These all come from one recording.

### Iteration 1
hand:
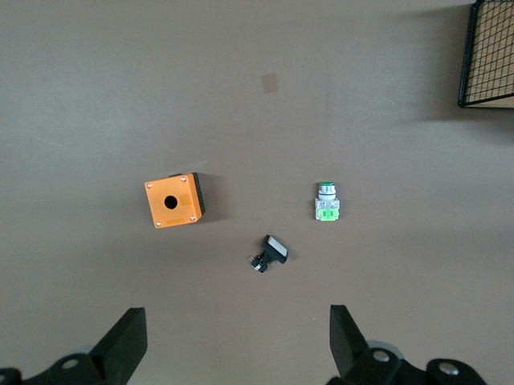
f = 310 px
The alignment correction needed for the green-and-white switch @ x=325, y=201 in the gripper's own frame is 12.1cm right and 2.1cm up.
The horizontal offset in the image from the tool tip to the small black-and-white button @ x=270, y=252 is 2.8cm right.

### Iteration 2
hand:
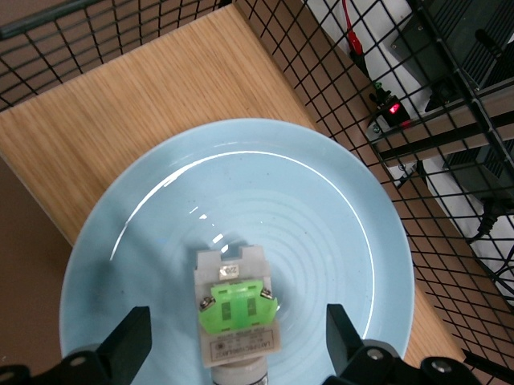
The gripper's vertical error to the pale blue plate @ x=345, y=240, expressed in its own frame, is 3.2cm up.
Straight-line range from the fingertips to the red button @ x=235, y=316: 2.4cm.
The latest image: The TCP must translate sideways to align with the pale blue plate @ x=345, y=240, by 6.4cm right.

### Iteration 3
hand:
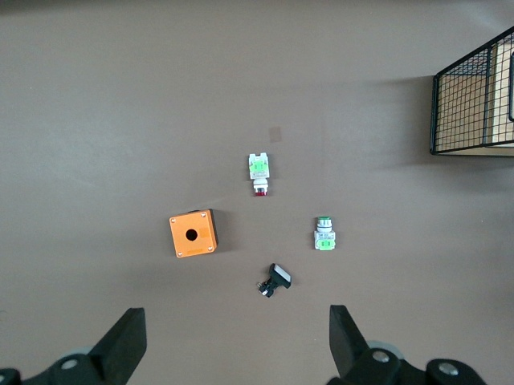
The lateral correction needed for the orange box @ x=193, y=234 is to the left.
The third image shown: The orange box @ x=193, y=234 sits 58.1cm from the camera.
